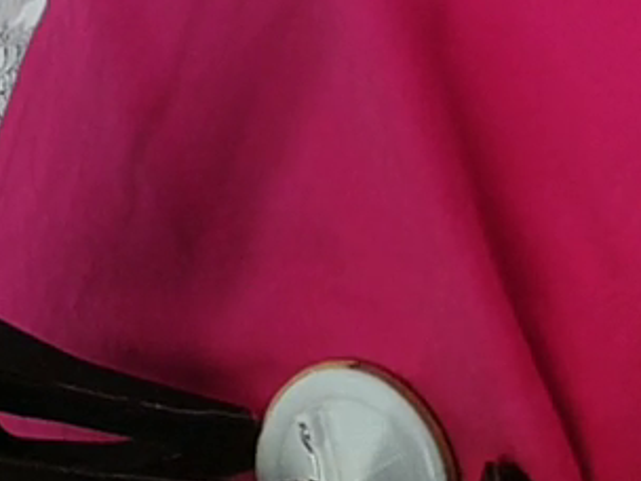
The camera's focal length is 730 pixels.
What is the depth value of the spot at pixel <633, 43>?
8.7 centimeters
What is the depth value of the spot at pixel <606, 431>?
8.6 centimeters
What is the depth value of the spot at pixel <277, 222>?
13.3 centimeters
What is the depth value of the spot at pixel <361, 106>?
11.8 centimeters
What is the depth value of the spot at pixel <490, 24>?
10.2 centimeters
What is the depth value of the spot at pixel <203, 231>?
14.9 centimeters
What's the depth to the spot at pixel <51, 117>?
21.1 centimeters
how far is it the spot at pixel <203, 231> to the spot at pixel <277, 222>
2.3 centimeters
